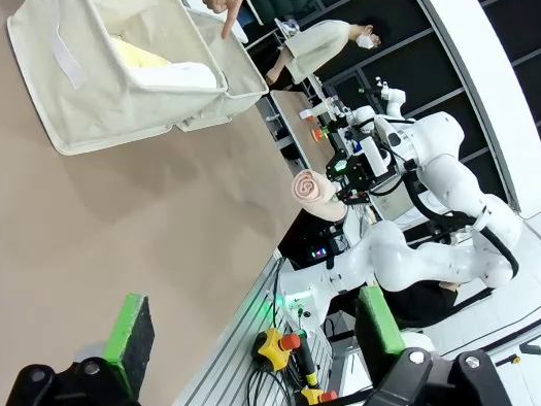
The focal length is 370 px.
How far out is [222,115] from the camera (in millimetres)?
787

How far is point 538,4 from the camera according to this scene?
3.449 m

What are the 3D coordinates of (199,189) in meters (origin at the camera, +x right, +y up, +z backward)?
(-0.123, 0.024, -0.641)

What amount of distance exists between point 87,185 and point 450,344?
3497 millimetres

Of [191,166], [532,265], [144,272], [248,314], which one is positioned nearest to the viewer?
[144,272]

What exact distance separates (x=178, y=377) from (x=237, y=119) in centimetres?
70.3

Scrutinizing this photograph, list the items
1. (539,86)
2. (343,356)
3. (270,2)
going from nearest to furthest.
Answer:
(343,356), (270,2), (539,86)

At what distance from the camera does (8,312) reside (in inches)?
10.09

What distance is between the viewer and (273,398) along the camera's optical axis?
81.4cm

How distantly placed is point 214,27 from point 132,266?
0.649m

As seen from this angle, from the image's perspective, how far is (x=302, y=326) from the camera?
1049mm

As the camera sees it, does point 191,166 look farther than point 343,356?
No

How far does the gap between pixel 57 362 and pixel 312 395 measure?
0.773 metres

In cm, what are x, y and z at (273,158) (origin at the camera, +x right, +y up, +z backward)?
(1.0, 13.2, -109.6)

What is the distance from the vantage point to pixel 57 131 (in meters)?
0.380

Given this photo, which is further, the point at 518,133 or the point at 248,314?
the point at 518,133

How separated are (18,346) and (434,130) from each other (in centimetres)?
79.5

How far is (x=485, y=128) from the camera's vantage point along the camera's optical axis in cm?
422.5

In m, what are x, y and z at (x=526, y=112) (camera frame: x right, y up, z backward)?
(3.263, 1.116, -3.868)

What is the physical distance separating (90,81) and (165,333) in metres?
0.305

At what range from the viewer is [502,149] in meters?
4.072

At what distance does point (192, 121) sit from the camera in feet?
2.253

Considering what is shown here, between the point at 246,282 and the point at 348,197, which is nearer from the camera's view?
the point at 246,282
